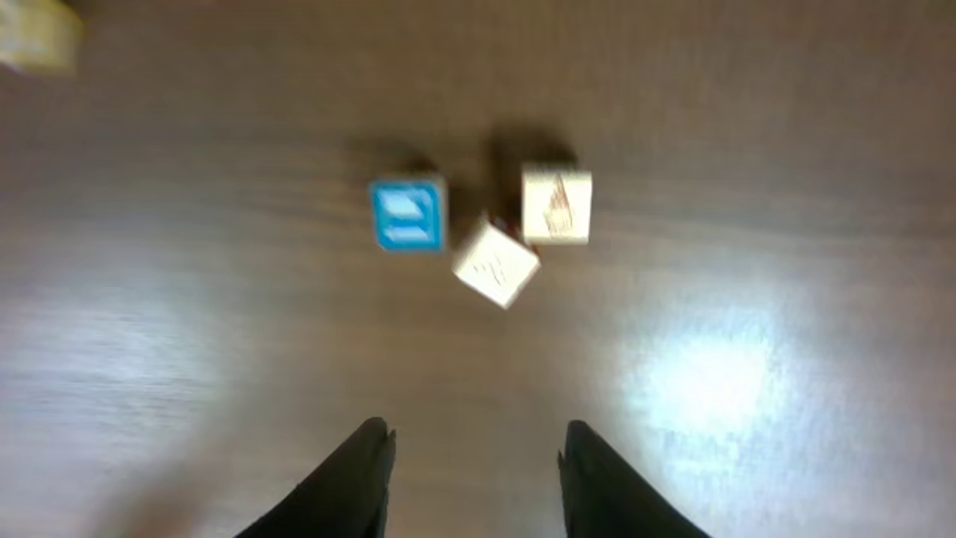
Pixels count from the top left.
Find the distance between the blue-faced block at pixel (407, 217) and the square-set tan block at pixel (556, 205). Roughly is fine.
About 7 centimetres
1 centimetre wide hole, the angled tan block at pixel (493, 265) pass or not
No
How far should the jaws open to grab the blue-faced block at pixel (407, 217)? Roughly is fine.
About 3 centimetres
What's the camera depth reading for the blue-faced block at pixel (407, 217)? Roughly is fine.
About 23 centimetres
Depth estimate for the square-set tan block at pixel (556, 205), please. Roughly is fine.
About 23 centimetres
